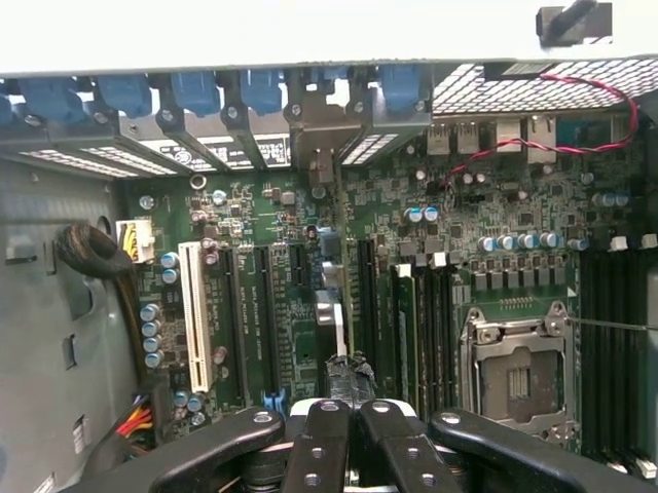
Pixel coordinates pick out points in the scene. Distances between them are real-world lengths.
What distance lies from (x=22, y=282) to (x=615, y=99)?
10.89 inches

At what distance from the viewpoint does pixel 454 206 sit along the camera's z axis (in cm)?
24.8

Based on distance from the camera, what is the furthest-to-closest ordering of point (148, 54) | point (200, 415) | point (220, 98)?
point (200, 415) > point (220, 98) > point (148, 54)

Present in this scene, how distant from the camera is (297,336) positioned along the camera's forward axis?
247 mm

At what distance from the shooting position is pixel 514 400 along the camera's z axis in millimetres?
259

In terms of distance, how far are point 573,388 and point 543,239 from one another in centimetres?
10.2

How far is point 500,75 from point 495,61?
0.071ft

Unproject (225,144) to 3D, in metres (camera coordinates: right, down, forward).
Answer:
(-0.060, -0.063, 0.238)

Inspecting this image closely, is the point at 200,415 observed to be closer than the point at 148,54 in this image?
No

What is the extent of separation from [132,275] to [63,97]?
0.443 ft

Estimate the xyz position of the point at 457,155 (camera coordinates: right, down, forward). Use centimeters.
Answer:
(7.7, -5.7, 24.1)

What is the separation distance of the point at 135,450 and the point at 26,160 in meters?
0.144

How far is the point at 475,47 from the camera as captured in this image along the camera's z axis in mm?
93

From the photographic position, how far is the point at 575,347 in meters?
0.261

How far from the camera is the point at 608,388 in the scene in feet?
0.865

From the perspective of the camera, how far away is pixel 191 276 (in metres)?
0.228

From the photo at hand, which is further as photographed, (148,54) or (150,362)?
(150,362)

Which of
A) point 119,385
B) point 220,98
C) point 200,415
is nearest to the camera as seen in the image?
point 220,98

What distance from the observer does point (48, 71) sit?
0.087 meters

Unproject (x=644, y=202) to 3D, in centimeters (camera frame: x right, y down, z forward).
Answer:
(20.3, -3.1, 25.6)

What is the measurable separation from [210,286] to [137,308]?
0.143 ft

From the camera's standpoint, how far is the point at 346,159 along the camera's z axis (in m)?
0.215

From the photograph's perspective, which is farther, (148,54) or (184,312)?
(184,312)
